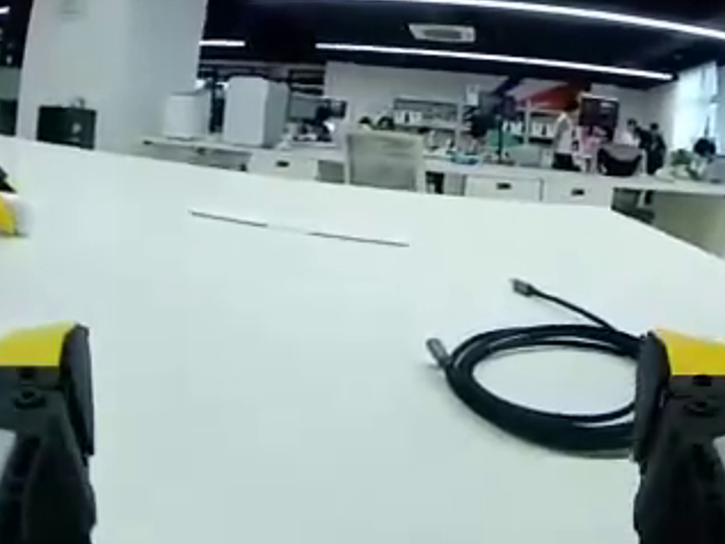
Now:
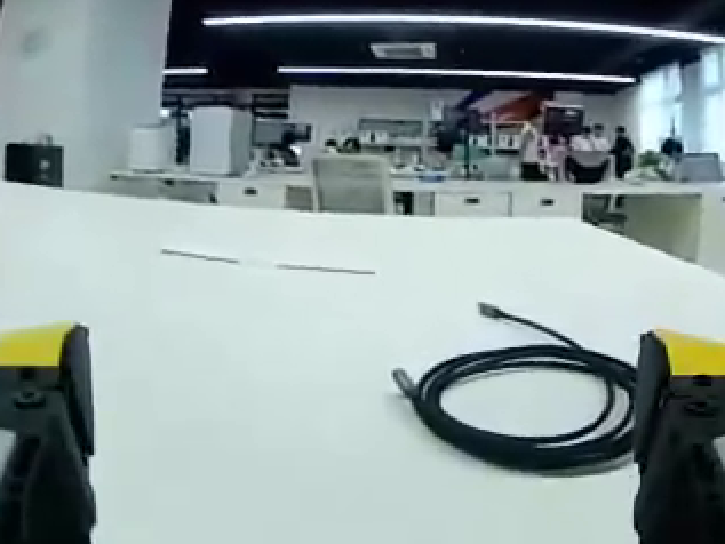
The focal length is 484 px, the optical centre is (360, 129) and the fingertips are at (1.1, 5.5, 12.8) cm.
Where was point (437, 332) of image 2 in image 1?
[470, 306]
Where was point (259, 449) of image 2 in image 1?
[283, 412]
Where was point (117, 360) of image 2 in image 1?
[140, 317]
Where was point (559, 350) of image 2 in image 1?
[593, 331]
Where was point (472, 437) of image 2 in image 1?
[505, 412]
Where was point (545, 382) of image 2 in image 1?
[580, 362]
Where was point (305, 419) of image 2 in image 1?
[332, 384]
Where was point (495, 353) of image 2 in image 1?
[530, 329]
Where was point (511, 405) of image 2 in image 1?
[546, 382]
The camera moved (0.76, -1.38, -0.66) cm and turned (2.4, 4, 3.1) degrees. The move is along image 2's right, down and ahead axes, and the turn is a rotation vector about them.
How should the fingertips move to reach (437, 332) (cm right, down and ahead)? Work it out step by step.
Match in image 1: (470, 306)
Lens distortion: too large to triangulate
Estimated depth ≈ 36.7 cm
Right of the camera ≈ 6.3 cm
Down from the camera ≈ 16.6 cm
Offset = (right, down, depth) − fingertips = (6.3, 16.6, 36.7) − (1.1, 5.5, 12.8) = (5.2, 11.1, 23.9) cm
Between the fingers? no
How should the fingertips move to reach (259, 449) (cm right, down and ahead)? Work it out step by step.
Match in image 1: (283, 412)
Lens distortion: too large to triangulate
Estimated depth ≈ 19.0 cm
Right of the camera ≈ -4.8 cm
Down from the camera ≈ 15.2 cm
Offset = (right, down, depth) − fingertips = (-4.8, 15.2, 19.0) − (1.1, 5.5, 12.8) = (-5.9, 9.7, 6.2) cm
Between the fingers? no
